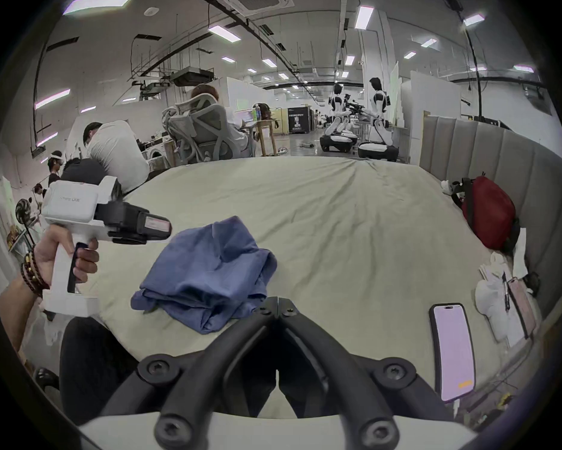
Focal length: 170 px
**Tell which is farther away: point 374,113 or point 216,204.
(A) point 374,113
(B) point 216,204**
(A)

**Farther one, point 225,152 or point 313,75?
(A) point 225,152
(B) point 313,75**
(B)

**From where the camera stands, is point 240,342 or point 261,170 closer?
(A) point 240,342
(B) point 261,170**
(A)

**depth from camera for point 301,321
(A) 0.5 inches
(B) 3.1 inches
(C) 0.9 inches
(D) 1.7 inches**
(B)

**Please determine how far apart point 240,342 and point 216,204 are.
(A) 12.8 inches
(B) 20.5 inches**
(B)

